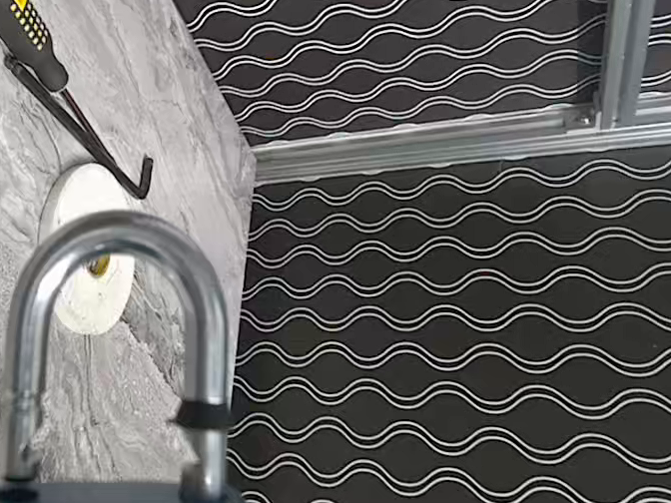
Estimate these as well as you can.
So how far away from us is the spot at pixel 382,283 in this picture? -> 84.9 cm
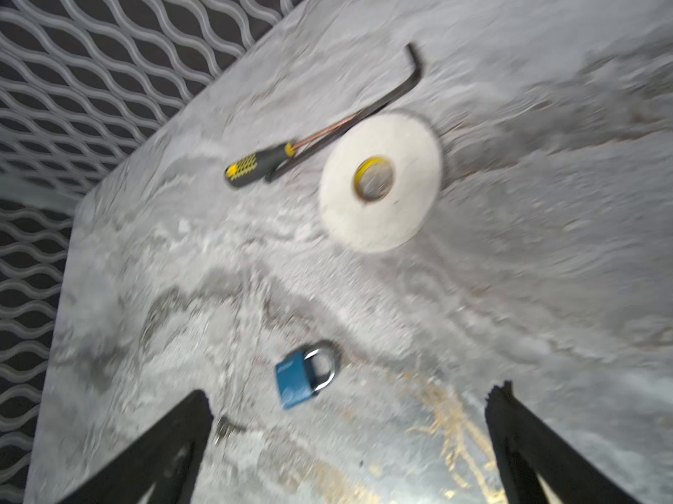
So how far away from us is the spot at pixel 23,429 in this picture? -> 60.9 cm
